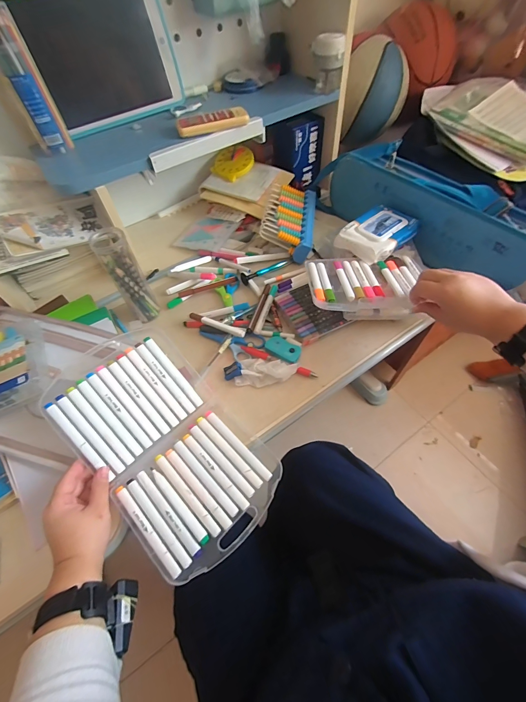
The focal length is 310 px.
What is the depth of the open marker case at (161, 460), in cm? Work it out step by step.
Edges: (95, 347), (240, 546)
Real size across the line of sight: about 36.0 cm
Size in the image = sqrt((240 - 95)^2 + (546 - 347)^2) = 246 px
Distance = focal length * real size / size in the image = 310 * 36.0 / 246 = 45.4 cm
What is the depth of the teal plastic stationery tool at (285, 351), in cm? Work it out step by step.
Edges: (265, 341), (300, 356)
Real size across the line of sight: about 6.7 cm
Size in the image = sqrt((300 - 265)^2 + (356 - 341)^2) = 38 px
Distance = focal length * real size / size in the image = 310 * 6.7 / 38 = 54.7 cm
